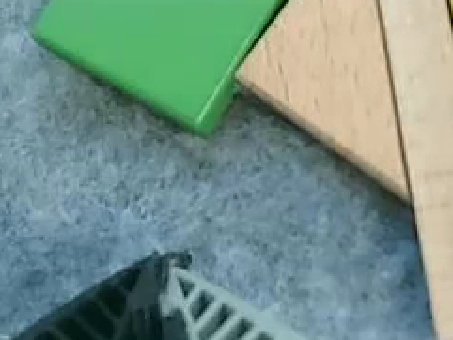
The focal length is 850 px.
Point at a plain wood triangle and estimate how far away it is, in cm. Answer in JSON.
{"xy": [320, 64], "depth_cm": 13.8}
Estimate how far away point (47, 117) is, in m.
0.159
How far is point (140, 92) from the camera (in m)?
0.144
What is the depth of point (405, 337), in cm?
13.6
